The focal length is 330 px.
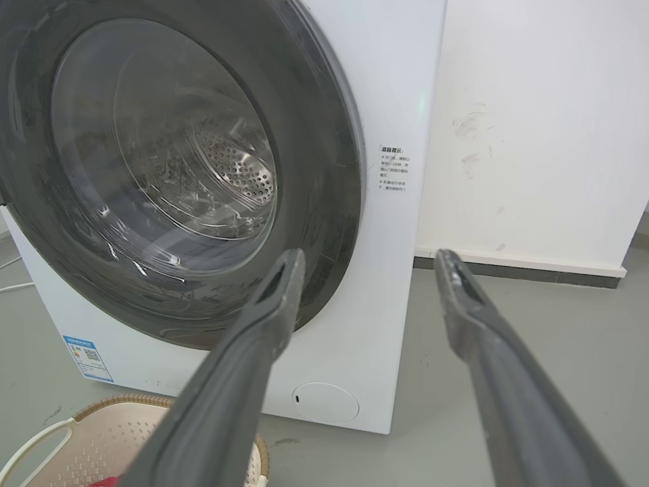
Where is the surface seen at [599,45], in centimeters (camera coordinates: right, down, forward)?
(62.2, -45.2, 66.2)

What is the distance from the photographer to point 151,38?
357 mm

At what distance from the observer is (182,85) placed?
405 mm

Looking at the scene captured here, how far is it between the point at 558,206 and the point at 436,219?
0.345 meters

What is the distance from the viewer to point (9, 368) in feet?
2.565

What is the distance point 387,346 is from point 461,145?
0.644 metres

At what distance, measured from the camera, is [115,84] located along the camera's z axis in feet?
1.382

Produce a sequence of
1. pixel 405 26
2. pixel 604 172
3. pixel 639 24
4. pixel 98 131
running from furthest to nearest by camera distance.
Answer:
1. pixel 604 172
2. pixel 639 24
3. pixel 98 131
4. pixel 405 26

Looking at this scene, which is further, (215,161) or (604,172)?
(604,172)

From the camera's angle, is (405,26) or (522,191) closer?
(405,26)

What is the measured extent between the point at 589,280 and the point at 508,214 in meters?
0.348

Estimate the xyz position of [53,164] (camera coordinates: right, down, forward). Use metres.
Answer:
(-0.351, -0.103, 0.461)

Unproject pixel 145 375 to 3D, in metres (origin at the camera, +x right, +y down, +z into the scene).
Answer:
(-0.341, 0.251, 0.671)

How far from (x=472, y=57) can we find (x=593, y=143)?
38.1cm

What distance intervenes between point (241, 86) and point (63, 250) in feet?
1.206

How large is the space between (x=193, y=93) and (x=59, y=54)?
0.467 feet

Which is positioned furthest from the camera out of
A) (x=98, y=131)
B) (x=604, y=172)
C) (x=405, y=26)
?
(x=604, y=172)

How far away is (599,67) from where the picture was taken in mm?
683

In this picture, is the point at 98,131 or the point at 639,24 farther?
the point at 639,24

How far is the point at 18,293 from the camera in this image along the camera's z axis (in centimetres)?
101.5

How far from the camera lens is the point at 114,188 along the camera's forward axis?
19.60 inches

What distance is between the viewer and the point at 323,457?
0.595 meters

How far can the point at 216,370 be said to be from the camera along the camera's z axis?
0.238 ft
